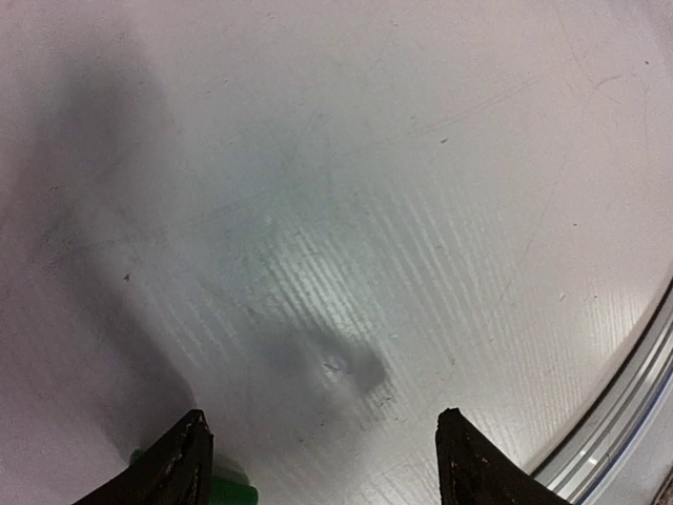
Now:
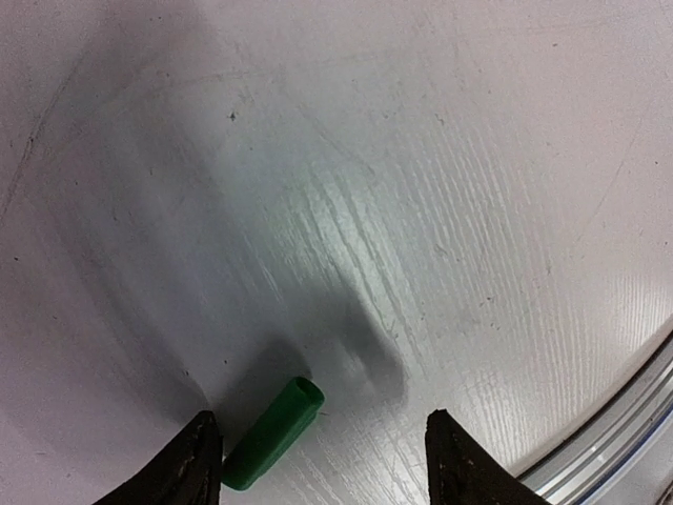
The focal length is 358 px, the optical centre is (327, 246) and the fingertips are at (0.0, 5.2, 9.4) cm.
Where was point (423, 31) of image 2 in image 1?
[293, 166]
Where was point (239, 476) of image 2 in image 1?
out of view
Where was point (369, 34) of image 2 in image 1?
[239, 181]
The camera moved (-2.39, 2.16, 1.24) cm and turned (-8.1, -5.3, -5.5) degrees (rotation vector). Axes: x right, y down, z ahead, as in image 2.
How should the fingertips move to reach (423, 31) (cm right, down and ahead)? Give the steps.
Match in image 1: (293, 166)
Lens distortion: too large to triangulate
Depth ~ 8.3 cm
Right of the camera ~ 2.6 cm
Down from the camera ~ -5.9 cm
Offset = (right, down, depth) - fingertips = (2.6, -5.9, 8.3) - (0.0, 5.2, 9.4) = (2.6, -11.1, -1.1) cm
Between the fingers? no
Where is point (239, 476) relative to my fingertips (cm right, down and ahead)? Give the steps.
Match in image 1: out of view, so can't triangulate
Depth ~ 9.2 cm
Right of the camera ~ -2.7 cm
Down from the camera ~ 7.0 cm
Offset = (right, down, depth) - fingertips = (-2.7, 7.0, 9.2) - (0.0, 5.2, 9.4) = (-2.7, 1.8, -0.2) cm
Between the fingers? maybe
